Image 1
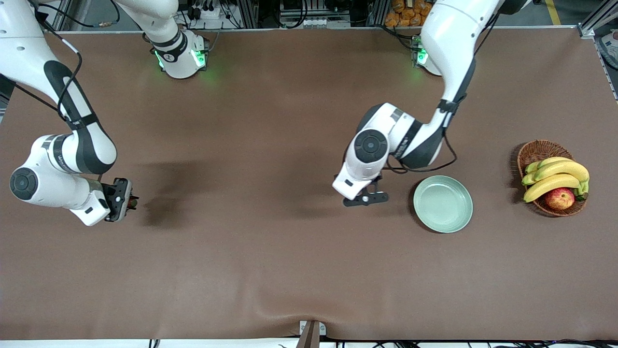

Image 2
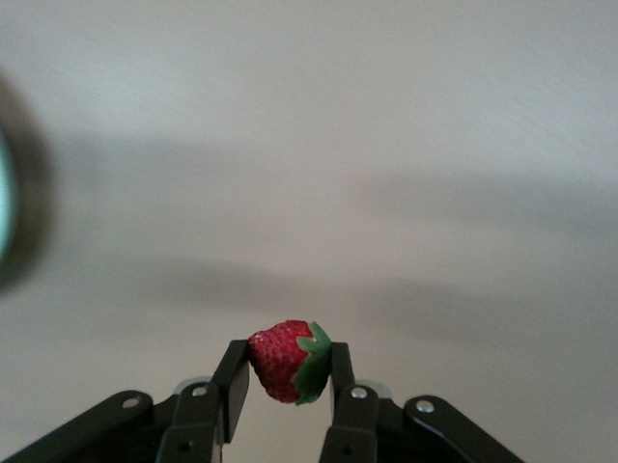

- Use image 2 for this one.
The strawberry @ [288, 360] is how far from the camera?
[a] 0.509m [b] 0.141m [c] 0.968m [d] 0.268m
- [b]
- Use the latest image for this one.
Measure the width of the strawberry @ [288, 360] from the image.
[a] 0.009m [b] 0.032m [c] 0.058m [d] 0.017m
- [b]
